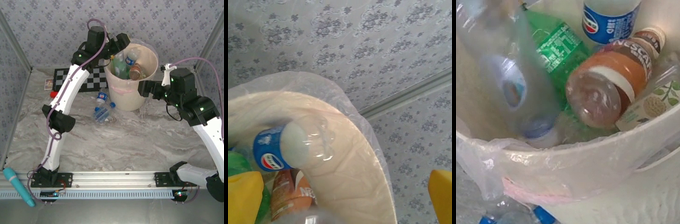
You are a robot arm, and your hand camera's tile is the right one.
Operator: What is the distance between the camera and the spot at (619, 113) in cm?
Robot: Approximately 29.0 cm.
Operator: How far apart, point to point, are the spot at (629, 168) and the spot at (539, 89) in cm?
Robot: Roughly 12.3 cm.
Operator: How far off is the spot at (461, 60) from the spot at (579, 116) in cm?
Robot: That's roughly 13.6 cm.
